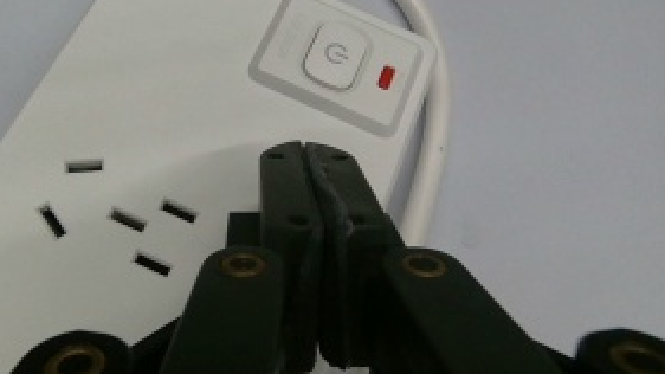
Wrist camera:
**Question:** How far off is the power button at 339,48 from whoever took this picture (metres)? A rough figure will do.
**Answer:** 0.13 metres

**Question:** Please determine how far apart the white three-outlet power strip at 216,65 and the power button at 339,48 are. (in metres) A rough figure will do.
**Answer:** 0.03 metres

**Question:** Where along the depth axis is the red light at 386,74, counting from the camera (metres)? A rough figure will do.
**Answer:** 0.13 metres

